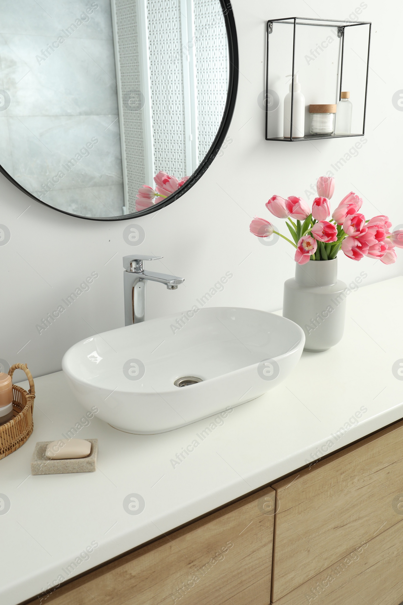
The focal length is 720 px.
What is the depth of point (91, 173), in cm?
160.9
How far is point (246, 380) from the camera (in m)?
1.41
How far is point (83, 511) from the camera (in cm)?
126.6
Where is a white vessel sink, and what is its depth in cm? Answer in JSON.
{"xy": [176, 356], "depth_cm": 166.0}
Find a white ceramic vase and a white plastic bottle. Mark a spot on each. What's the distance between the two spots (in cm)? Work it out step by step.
White ceramic vase: pixel (316, 304), depth ≈ 173.0 cm
White plastic bottle: pixel (296, 111), depth ≈ 184.9 cm
Gap in the image plane ≈ 49.2 cm
Depth gap = 184.9 - 173.0 = 11.9 cm
Distance = √(gap in the image plane² + depth gap²) = √(49.2² + 11.9²) = 50.6 cm
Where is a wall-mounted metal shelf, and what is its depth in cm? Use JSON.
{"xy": [316, 70], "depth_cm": 192.5}
